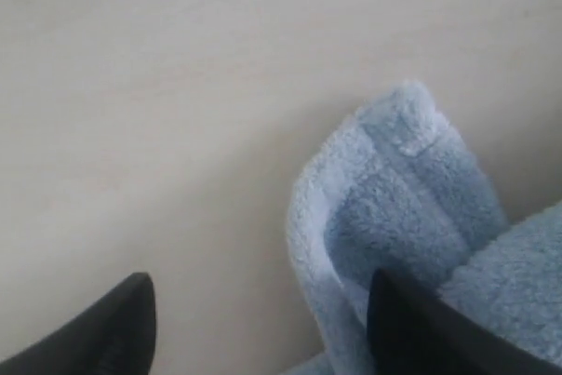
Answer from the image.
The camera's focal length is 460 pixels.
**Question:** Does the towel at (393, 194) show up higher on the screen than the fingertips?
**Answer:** Yes

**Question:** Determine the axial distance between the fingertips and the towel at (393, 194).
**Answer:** 0.027 metres

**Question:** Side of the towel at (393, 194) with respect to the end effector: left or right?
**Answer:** Right

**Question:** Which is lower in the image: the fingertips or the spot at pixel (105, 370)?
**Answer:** The spot at pixel (105, 370)

